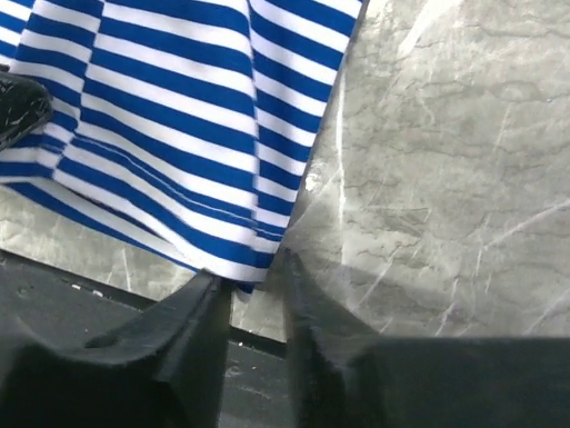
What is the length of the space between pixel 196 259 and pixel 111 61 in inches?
2.75

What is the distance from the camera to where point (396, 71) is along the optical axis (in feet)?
0.419

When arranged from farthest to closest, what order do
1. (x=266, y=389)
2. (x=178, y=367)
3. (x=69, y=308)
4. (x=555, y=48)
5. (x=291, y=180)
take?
1. (x=69, y=308)
2. (x=266, y=389)
3. (x=291, y=180)
4. (x=555, y=48)
5. (x=178, y=367)

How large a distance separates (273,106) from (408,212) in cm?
5.3

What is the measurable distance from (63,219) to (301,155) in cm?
10.8

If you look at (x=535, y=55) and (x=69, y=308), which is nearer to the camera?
(x=535, y=55)

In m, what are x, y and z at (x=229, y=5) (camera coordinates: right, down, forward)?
(-0.016, -0.059, 0.122)

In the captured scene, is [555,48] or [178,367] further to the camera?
[555,48]

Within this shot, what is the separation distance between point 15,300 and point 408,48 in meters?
0.197

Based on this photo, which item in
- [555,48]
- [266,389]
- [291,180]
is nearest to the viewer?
[555,48]

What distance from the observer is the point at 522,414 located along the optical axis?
31 mm

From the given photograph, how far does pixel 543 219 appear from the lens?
12.5 centimetres

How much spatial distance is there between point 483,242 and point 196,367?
9.1 cm

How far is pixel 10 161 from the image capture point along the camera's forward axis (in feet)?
0.494

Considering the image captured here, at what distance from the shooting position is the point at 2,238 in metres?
0.194

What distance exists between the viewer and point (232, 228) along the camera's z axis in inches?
5.55

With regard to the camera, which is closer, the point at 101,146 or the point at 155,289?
the point at 101,146

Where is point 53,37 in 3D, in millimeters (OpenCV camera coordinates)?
(-74, -57, 137)

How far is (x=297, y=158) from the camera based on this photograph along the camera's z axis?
0.139 metres

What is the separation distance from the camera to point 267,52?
12.9 centimetres

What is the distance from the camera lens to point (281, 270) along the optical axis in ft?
0.507

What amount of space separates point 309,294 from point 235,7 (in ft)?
0.268

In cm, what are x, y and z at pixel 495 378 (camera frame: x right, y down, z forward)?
(1.5, 1.2, 3.3)
